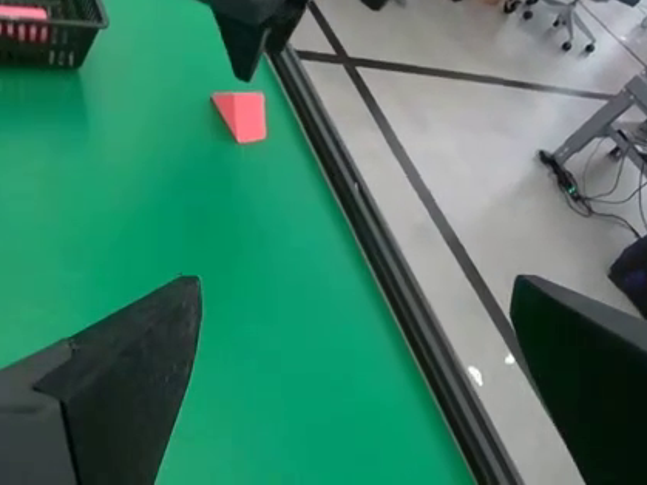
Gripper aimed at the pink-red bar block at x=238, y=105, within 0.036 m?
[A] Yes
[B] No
B
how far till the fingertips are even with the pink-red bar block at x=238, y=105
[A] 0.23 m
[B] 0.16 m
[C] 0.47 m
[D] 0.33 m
D
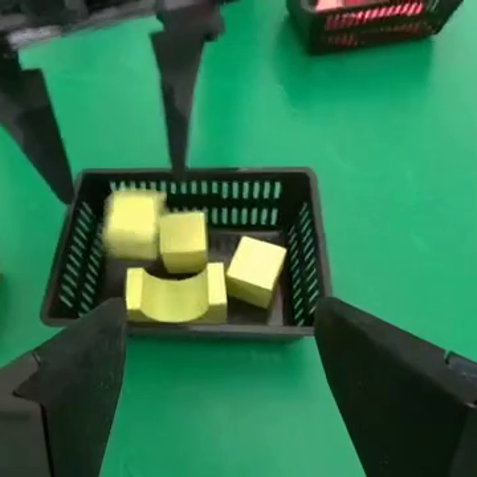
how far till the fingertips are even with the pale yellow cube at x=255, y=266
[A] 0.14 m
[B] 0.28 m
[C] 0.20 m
A
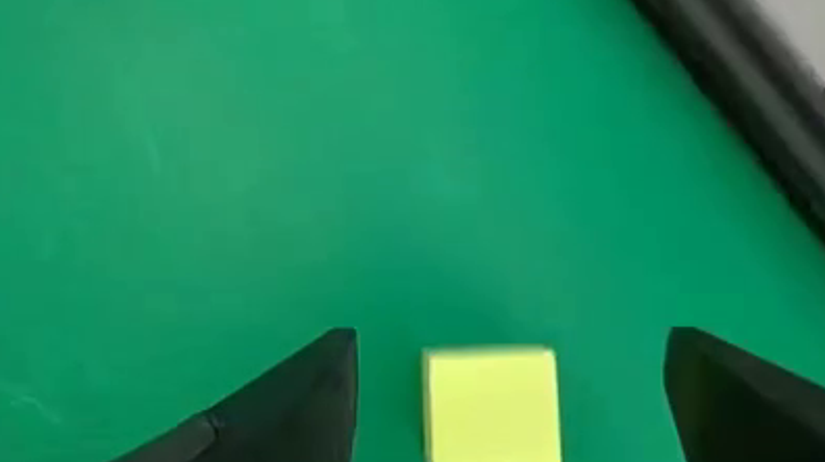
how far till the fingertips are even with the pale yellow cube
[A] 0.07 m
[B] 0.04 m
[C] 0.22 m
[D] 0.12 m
B
